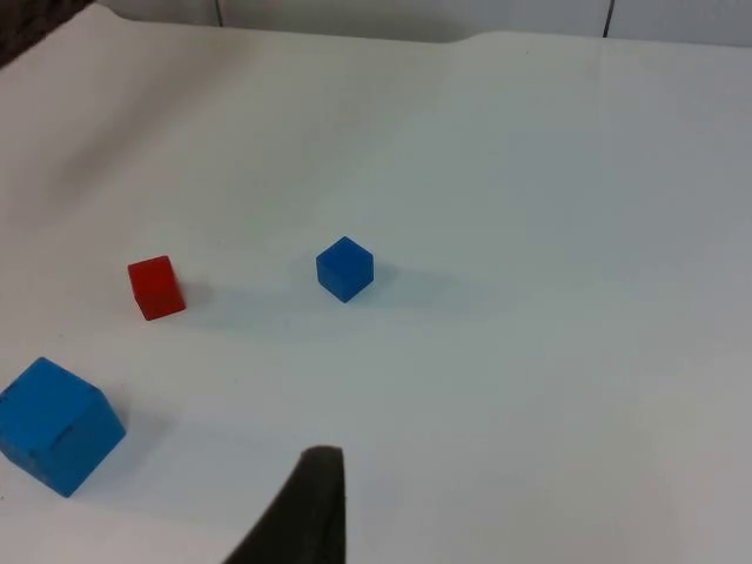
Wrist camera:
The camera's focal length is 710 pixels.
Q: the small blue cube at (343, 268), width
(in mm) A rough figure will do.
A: roughly 41 millimeters
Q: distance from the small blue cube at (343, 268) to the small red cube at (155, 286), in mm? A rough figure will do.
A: roughly 126 millimeters
